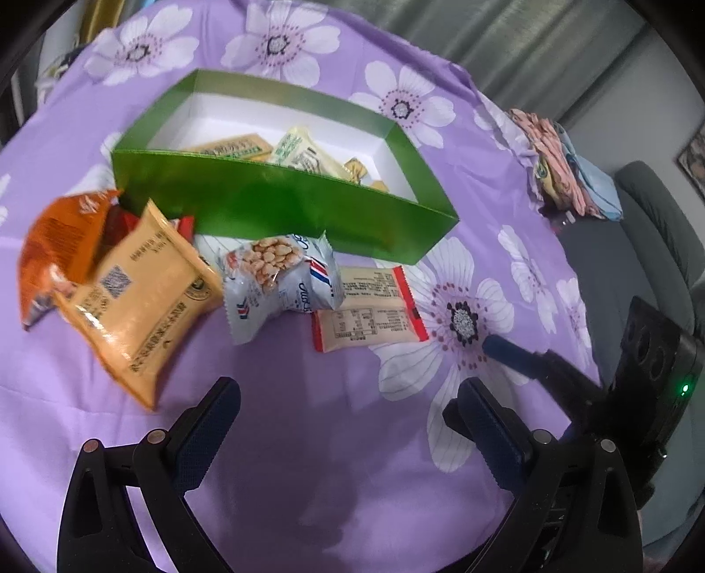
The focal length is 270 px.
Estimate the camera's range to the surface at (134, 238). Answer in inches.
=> Roughly 4.2in from the viewpoint.
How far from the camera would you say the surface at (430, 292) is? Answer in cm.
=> I'd say 25.3cm.
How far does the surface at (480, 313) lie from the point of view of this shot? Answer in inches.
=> Somewhere near 11.0in.
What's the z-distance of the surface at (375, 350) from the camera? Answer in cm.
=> Close to 19.2cm.
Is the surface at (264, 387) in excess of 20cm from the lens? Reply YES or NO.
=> NO.
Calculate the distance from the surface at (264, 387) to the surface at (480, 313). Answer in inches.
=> Roughly 9.4in in a straight line.
